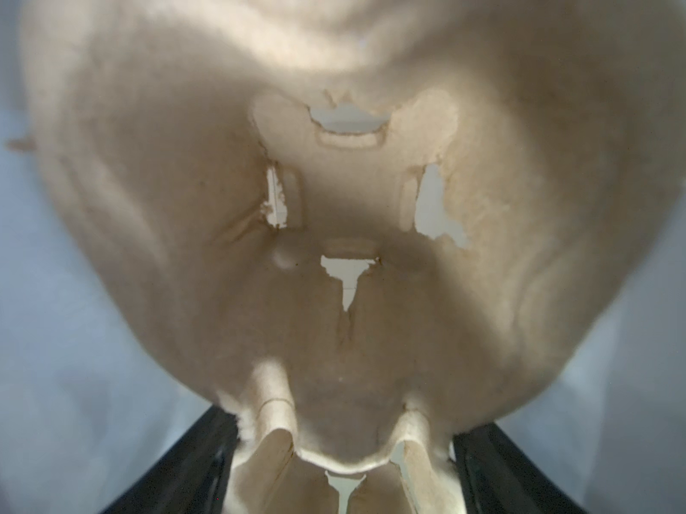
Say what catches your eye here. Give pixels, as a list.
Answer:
- pulp carrier [328, 222]

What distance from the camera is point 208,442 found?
8.4 cm

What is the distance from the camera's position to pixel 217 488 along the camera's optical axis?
81 mm

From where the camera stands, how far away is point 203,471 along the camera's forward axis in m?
0.082

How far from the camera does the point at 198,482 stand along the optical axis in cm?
8.0

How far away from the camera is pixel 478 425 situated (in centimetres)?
7.8

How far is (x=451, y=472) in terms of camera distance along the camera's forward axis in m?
0.088

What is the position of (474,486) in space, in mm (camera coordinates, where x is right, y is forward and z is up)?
(35, 78, -57)

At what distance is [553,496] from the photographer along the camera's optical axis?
0.057 m

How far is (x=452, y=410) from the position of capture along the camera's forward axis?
0.276 feet
